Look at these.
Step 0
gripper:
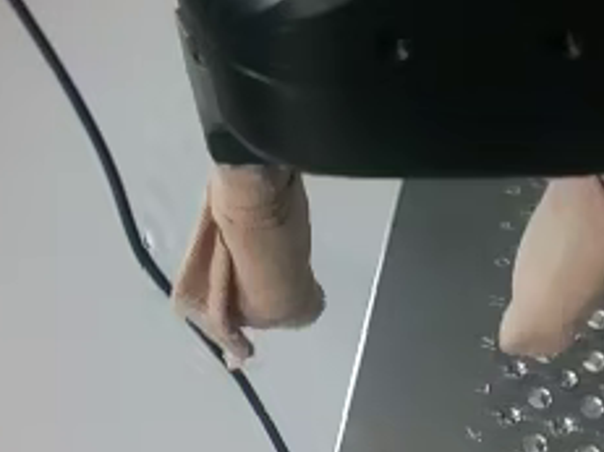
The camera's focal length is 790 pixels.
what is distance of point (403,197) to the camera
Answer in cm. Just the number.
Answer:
36.1
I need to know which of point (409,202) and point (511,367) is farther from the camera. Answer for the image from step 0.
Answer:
point (409,202)
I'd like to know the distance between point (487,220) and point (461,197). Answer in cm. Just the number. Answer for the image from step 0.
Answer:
1.7
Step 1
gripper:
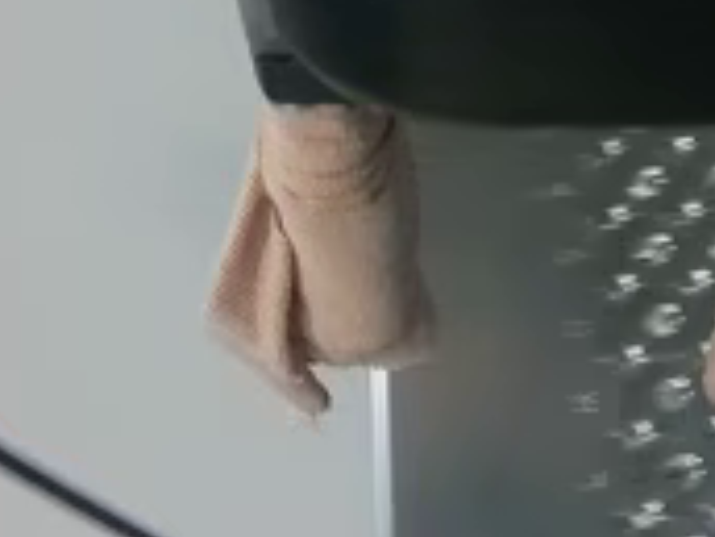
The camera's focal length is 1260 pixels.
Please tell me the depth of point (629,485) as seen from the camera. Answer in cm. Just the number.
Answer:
30.6
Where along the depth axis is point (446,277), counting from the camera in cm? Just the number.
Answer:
33.0
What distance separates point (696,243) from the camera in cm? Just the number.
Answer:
32.9
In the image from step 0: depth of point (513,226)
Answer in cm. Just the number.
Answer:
34.9
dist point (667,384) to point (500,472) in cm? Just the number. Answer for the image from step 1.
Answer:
4.8
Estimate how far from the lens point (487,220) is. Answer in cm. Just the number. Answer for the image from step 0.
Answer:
35.2
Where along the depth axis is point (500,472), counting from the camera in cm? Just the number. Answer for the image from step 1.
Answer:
30.9
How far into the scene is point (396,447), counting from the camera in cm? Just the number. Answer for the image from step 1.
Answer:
31.3
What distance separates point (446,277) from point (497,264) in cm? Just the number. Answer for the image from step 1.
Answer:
1.4
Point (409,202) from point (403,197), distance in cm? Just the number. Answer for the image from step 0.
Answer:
0.4
